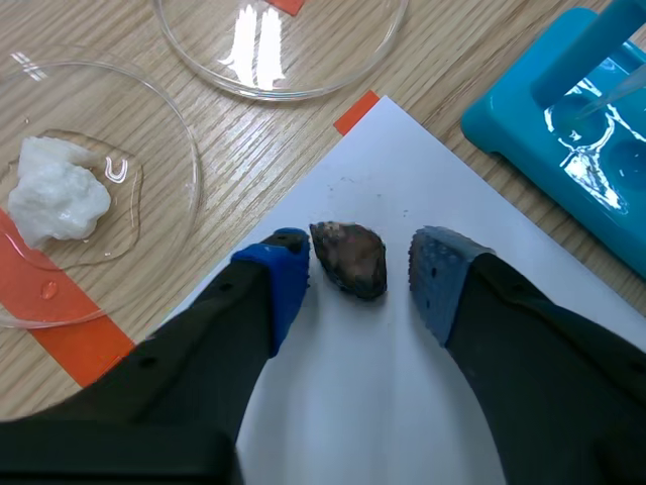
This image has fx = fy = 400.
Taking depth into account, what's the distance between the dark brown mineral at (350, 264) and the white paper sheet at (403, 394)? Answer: 4.3cm
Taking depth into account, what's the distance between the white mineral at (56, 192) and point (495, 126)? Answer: 13.5cm
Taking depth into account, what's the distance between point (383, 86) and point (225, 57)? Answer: 5.7cm
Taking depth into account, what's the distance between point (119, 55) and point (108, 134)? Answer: 3.1cm
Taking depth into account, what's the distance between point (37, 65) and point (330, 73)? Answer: 10.3cm
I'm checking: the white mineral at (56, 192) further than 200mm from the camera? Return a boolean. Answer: False
